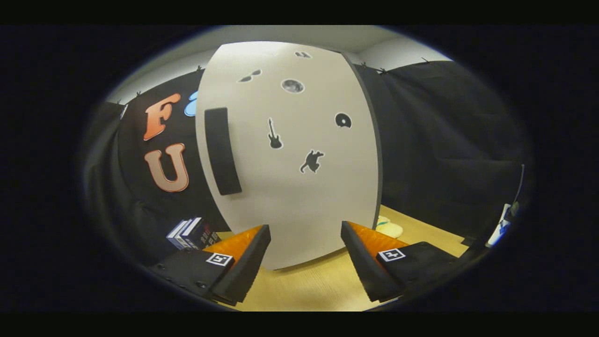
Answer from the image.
What is the depth value of the point at (354,239)? Use a full sentence.
The camera's distance to the point at (354,239) comes out to 11.3 cm.
What's the distance to the point at (325,285) from the camera position? Use a full sentence.
From the viewpoint of this photo, the point at (325,285) is 34.3 cm away.
The point at (222,269) to the point at (209,261), how far? Use a full sentence.
Going straight from the point at (222,269) to the point at (209,261) covers 1.3 cm.
Find which of the point at (371,79) and the point at (222,269) lies farther from the camera. Use a full sentence.
Comparing the point at (222,269) and the point at (371,79), the more distant object is the point at (371,79).
what's the real distance the point at (325,285) to the point at (354,239)
Use a full sentence.
The direct distance between the point at (325,285) and the point at (354,239) works out to 39.8 cm.
nearer the camera? the point at (404,259) or the point at (429,178)
Use a full sentence.
Of the point at (429,178) and the point at (404,259), the one nearer the lens is the point at (404,259).
How far apart are the point at (371,79) and the point at (404,259) in real space, point to point? Use a full sentence.
The segment joining the point at (371,79) and the point at (404,259) has a length of 138.1 cm.
